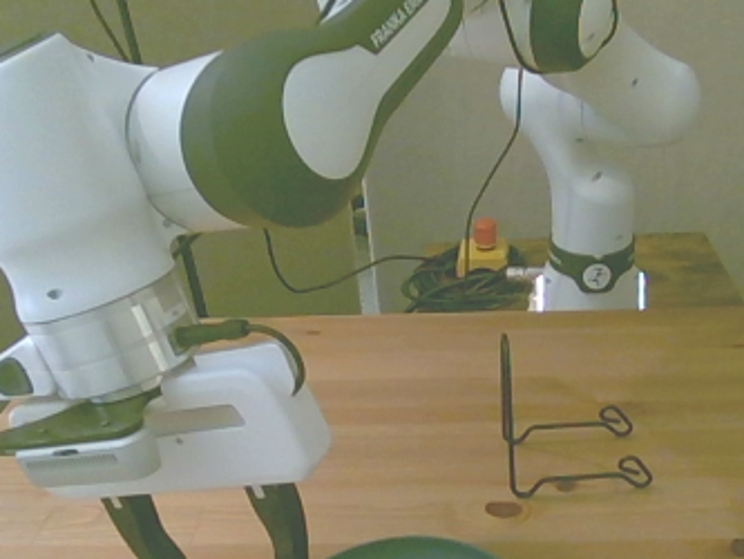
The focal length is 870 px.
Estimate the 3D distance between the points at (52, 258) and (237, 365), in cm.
10.5
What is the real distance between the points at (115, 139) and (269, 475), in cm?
19.5
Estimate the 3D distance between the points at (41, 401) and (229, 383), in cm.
12.3
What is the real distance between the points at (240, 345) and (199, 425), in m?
0.054
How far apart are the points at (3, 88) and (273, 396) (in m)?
0.194
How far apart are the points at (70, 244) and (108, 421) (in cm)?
11.8
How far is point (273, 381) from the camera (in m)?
0.469
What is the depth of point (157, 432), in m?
0.500
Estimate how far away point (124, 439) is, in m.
0.510
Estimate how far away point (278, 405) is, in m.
0.467
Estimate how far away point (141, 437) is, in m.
0.505
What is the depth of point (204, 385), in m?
0.472
